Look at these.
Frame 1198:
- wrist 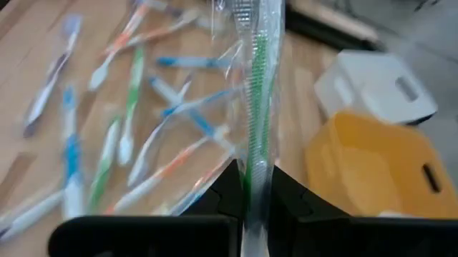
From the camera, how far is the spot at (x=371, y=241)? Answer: 3.6 centimeters
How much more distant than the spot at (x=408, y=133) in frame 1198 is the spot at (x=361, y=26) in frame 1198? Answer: 29.2 centimeters
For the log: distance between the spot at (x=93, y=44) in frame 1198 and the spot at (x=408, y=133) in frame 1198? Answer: 49.5 centimeters
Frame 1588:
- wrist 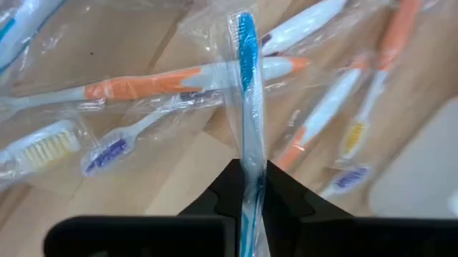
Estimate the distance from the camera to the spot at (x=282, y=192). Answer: 7.3 centimeters
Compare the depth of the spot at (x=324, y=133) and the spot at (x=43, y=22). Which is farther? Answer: the spot at (x=324, y=133)
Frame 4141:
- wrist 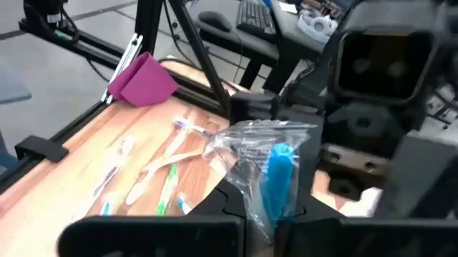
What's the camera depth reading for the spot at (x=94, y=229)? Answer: 3.6 centimeters
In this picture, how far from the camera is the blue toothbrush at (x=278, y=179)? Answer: 6.7 centimeters
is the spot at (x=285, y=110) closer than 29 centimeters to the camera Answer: yes
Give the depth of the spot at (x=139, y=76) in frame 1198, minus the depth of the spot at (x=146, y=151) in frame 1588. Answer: 17.3 centimeters
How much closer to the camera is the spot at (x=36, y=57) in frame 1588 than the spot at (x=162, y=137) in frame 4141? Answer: 32.6 centimeters
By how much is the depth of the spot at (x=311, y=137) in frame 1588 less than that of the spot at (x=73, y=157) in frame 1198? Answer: 7.5 centimeters
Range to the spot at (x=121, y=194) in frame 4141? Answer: 32.9 centimeters
